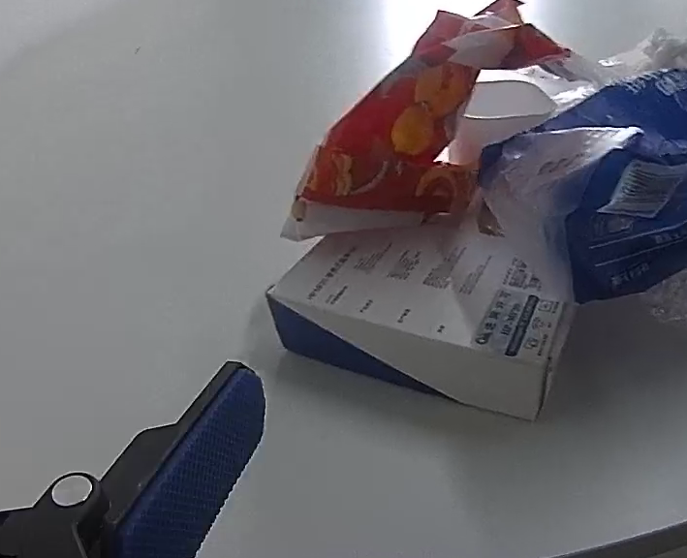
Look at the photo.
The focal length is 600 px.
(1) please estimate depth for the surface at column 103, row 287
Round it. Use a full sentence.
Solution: The estimated depth of the surface at column 103, row 287 from the camera is 0.31 m.
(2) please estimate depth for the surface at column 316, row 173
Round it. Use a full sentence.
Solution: The estimated depth of the surface at column 316, row 173 from the camera is 0.24 m.
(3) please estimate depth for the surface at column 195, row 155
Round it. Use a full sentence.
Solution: The estimated depth of the surface at column 195, row 155 from the camera is 0.43 m.
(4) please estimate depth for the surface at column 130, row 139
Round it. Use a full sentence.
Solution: The estimated depth of the surface at column 130, row 139 from the camera is 0.48 m.
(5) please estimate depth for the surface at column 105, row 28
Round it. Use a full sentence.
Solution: The estimated depth of the surface at column 105, row 28 from the camera is 0.87 m.
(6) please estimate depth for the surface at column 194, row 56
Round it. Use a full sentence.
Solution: The estimated depth of the surface at column 194, row 56 from the camera is 0.66 m.
